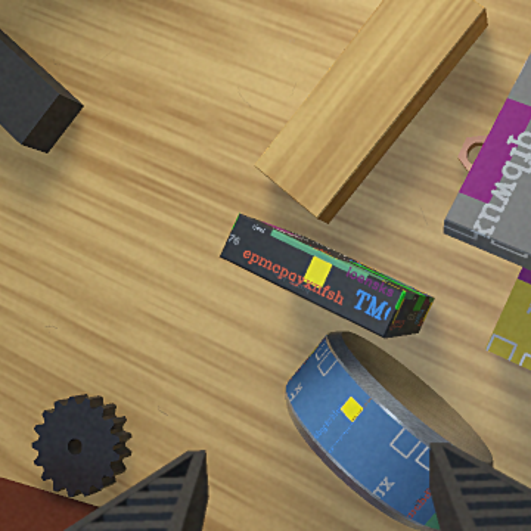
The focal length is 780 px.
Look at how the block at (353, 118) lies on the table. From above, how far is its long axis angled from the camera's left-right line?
49°
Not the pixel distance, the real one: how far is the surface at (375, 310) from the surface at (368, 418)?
4 centimetres
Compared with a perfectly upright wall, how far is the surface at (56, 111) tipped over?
1°
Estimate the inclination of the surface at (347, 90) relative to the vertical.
90°
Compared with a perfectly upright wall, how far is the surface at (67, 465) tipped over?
90°
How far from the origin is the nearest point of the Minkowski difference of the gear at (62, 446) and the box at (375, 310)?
11 centimetres
